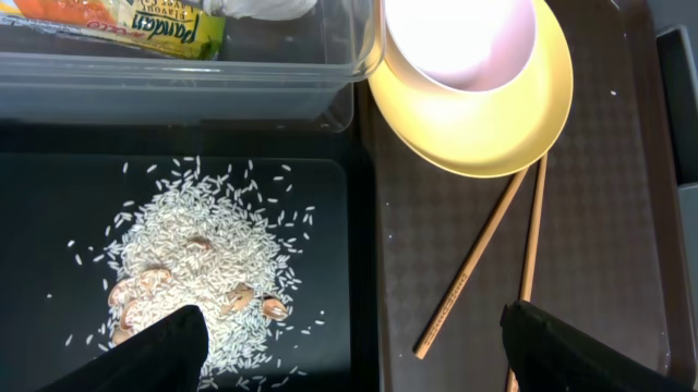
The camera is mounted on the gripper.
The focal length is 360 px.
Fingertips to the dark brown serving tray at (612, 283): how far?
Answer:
32.6 centimeters.
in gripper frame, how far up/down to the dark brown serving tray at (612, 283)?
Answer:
Down: 13.7 centimeters.
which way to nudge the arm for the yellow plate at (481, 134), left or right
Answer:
Right.
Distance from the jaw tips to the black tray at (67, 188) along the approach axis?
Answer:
13.2 centimeters.
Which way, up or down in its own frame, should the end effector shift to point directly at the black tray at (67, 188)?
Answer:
Down.
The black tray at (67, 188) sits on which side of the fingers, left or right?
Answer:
Left.
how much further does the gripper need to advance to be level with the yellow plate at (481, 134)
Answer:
21.5 centimeters.
